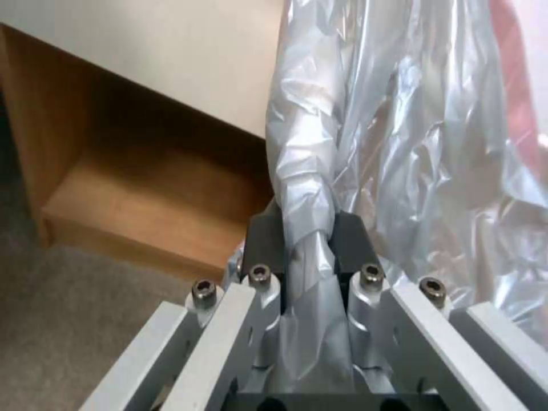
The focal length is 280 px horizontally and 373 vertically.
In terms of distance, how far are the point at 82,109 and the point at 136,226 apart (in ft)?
0.542

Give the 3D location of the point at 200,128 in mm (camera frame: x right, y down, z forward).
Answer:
(-171, -128, 641)

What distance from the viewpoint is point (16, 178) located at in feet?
1.551

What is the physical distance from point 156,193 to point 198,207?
0.254ft

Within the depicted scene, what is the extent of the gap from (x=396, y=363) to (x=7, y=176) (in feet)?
2.061

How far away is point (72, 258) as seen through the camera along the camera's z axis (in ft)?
1.477

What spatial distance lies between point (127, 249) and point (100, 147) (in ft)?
0.526

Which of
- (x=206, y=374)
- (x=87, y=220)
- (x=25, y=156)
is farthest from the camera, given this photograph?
(x=87, y=220)

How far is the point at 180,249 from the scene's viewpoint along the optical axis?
1.521ft

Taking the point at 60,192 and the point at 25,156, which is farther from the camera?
the point at 60,192

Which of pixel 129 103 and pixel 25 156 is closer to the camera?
pixel 25 156

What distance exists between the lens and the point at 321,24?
5.29 inches

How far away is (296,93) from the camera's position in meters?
0.123

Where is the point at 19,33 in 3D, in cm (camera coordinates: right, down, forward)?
(-26.1, -12.9, 28.2)

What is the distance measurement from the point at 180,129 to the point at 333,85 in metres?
0.545

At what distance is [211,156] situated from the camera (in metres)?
0.607

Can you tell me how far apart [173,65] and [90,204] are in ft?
0.911

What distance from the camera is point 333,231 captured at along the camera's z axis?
4.48 inches

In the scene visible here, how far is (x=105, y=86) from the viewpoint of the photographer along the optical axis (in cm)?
51.0

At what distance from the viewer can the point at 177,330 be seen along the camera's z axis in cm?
7.8

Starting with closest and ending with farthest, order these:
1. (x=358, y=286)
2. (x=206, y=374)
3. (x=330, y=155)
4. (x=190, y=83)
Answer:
(x=206, y=374) → (x=358, y=286) → (x=330, y=155) → (x=190, y=83)

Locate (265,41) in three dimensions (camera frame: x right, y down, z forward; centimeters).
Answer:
(-0.9, -11.2, 25.8)

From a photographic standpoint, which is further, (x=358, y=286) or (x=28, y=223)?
(x=28, y=223)
